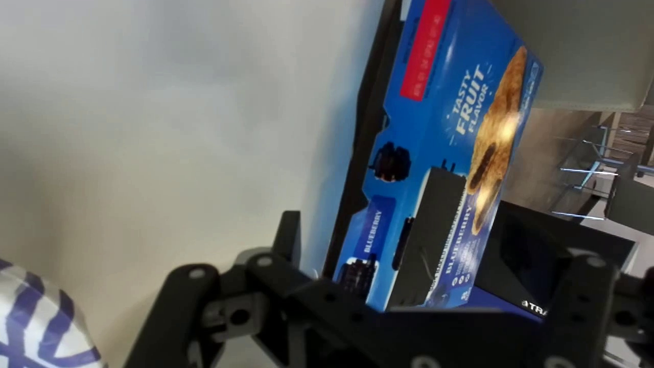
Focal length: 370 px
Q1. Find any box and give the pixel.
A1. (x=438, y=148)

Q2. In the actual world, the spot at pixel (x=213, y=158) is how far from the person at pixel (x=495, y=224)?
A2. This image doesn't seem to have a person in it.

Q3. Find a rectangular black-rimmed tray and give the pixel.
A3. I can't spot any rectangular black-rimmed tray.

